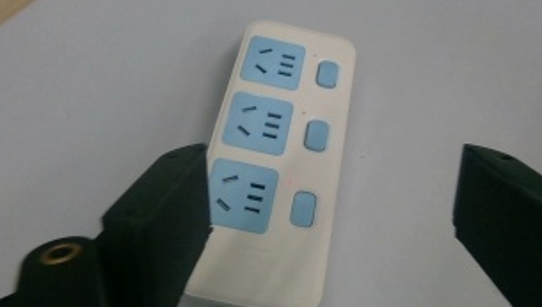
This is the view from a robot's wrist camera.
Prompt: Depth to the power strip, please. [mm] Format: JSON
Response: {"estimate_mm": 205}

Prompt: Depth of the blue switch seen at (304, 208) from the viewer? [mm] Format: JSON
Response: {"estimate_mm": 194}

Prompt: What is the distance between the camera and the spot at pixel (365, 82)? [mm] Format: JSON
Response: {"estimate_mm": 262}

